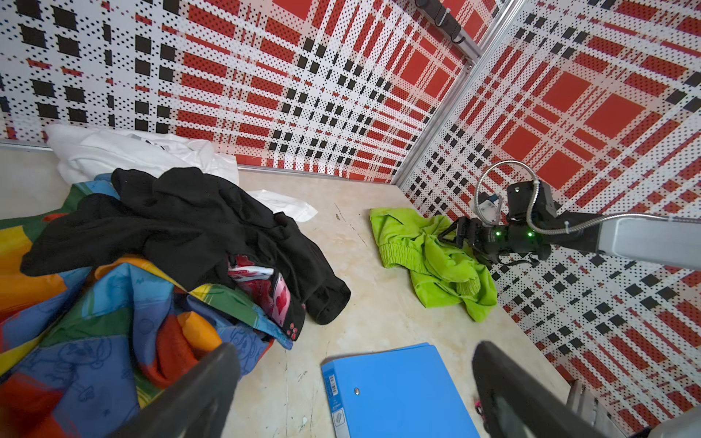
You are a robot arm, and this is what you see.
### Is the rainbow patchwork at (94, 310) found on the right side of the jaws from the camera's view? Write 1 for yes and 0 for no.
0

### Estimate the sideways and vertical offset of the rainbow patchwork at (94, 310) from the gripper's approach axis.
Left by 20.3 centimetres; down by 6.1 centimetres

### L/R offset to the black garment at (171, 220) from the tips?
Left by 16.1 centimetres

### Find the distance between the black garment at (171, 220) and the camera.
~21.9 centimetres

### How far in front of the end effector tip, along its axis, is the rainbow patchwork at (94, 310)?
~8.3 centimetres

